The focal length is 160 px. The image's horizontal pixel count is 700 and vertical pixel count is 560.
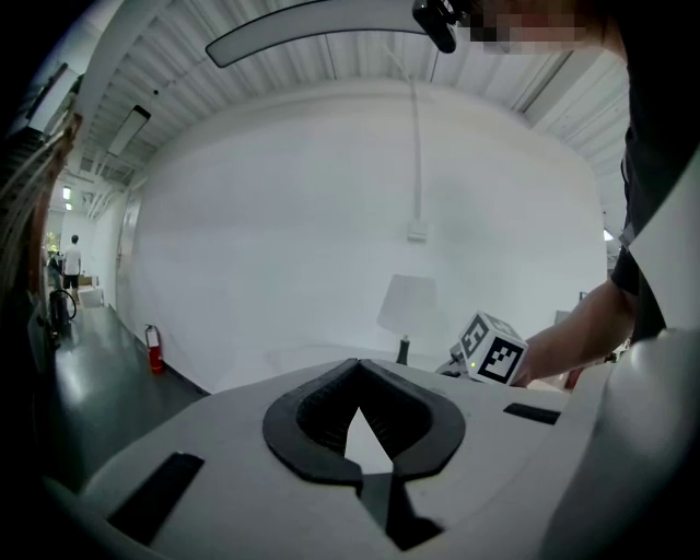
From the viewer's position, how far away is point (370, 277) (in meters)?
0.753

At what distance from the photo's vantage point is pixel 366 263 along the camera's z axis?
755mm

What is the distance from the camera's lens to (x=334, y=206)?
77.5 centimetres

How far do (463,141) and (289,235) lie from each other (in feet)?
3.729

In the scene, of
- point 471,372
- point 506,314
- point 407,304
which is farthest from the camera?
point 506,314

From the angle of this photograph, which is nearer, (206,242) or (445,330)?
(445,330)

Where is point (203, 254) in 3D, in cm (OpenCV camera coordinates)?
(-99.9, -16.2, 87.4)

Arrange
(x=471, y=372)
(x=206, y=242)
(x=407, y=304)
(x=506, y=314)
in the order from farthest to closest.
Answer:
(x=206, y=242), (x=506, y=314), (x=407, y=304), (x=471, y=372)

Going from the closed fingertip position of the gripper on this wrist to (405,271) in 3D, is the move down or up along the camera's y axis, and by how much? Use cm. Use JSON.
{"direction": "up", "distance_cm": 8.4}

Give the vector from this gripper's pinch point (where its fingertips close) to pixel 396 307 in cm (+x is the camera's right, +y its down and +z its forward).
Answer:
(11.8, 3.4, 37.3)

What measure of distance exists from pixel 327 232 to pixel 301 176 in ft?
1.218

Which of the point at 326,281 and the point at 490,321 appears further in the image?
the point at 326,281

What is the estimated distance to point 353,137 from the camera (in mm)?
768

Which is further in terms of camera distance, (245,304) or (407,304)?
(245,304)

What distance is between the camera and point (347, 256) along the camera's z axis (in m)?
0.765

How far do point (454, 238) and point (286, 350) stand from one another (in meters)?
0.910

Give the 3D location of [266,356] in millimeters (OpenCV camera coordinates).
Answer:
(-337, 298, 558)

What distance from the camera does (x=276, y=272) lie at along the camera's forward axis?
2.640 ft

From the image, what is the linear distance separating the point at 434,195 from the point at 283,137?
0.986 m

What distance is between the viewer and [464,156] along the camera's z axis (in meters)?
0.699

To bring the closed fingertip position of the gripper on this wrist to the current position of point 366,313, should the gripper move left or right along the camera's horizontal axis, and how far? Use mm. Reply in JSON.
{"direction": "right", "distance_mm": 51}

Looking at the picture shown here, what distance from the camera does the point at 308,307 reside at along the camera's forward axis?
2.563 ft

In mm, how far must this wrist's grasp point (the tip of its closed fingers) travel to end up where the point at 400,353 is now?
509

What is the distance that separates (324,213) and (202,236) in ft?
2.920

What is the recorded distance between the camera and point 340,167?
774mm

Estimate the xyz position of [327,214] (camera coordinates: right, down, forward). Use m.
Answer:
(-0.131, -0.314, 0.778)

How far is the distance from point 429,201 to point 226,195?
122.1 cm
